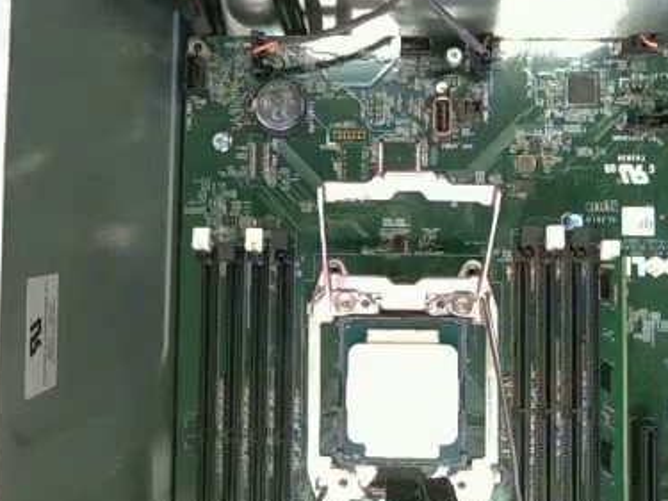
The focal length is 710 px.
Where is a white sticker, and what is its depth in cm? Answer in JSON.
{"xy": [41, 332], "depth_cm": 17.8}
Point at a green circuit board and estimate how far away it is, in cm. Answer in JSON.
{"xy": [604, 141], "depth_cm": 28.4}
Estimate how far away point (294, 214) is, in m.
0.286
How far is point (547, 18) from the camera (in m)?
0.301
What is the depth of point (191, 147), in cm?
28.9
